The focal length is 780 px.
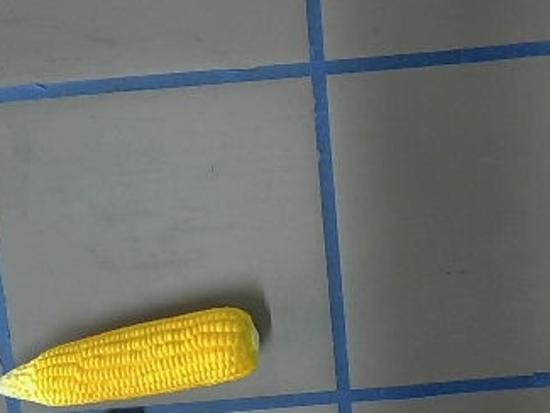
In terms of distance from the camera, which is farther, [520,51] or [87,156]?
[87,156]

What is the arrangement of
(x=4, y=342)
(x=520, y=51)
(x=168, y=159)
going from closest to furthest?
(x=520, y=51) → (x=168, y=159) → (x=4, y=342)

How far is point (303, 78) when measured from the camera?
52.5 centimetres

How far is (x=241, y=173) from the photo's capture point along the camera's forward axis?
0.54 metres

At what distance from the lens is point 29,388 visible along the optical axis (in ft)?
1.81

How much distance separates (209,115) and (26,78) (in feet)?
0.41

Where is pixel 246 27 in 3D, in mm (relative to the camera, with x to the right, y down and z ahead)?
(-19, -120, 520)

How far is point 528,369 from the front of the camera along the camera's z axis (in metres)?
0.56

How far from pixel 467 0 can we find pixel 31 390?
0.39m

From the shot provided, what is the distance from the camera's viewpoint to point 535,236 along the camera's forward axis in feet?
1.77

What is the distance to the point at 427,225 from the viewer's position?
543 millimetres

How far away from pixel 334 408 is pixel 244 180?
179mm

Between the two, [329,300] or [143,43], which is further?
[329,300]

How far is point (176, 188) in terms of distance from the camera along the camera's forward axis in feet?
1.80

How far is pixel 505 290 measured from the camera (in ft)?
1.80

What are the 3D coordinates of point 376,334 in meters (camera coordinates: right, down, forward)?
(0.072, 0.091, 0.564)

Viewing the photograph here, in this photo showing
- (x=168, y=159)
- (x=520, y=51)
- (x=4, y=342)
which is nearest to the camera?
(x=520, y=51)

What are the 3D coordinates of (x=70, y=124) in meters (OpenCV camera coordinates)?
(-0.140, -0.057, 0.543)

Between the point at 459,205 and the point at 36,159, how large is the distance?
0.29 metres

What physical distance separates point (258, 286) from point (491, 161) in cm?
18.5

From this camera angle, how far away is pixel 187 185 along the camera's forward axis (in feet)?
1.80

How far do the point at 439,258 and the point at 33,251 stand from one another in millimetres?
285

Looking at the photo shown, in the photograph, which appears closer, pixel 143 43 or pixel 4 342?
pixel 143 43
